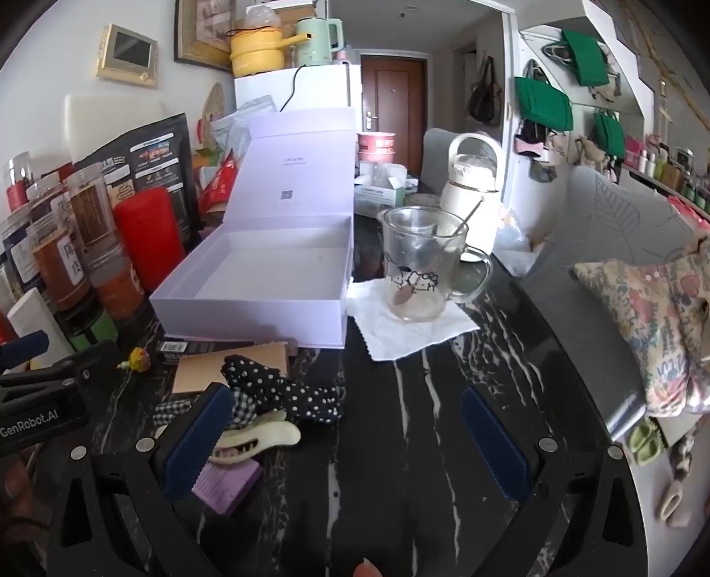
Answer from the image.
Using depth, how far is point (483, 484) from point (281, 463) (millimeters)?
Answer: around 154 mm
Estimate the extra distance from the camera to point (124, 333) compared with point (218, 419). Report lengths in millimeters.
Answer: around 195 mm
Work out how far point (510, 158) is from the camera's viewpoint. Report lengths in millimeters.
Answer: around 1589 mm
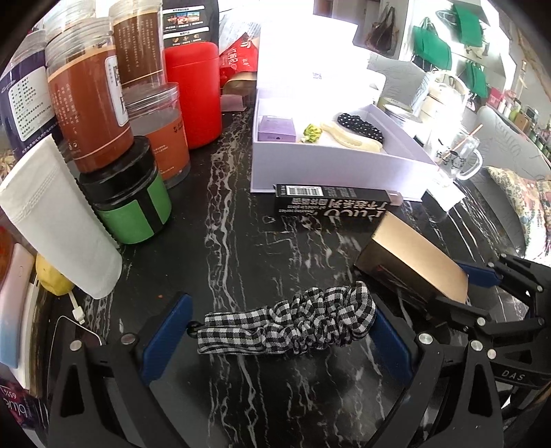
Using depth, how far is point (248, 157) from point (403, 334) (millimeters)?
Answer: around 256 mm
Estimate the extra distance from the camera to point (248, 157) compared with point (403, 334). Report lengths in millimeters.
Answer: around 195 mm
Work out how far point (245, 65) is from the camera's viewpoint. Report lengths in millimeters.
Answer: around 312 mm
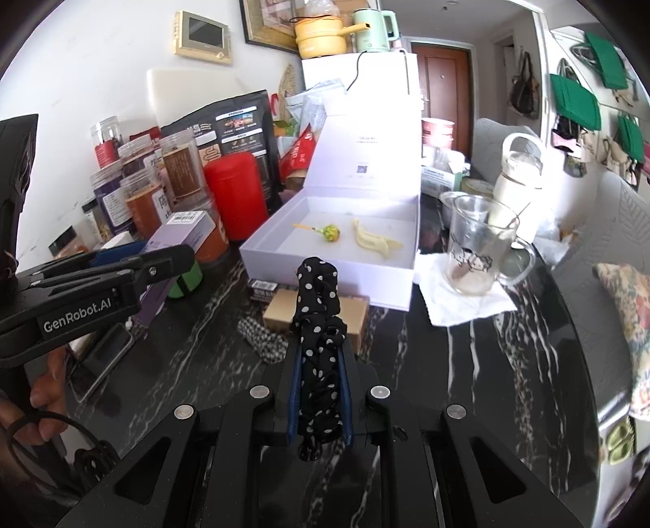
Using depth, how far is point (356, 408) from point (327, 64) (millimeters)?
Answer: around 1222 mm
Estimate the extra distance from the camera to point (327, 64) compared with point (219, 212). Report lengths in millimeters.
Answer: around 399 mm
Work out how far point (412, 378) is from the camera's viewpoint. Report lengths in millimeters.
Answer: around 216 mm
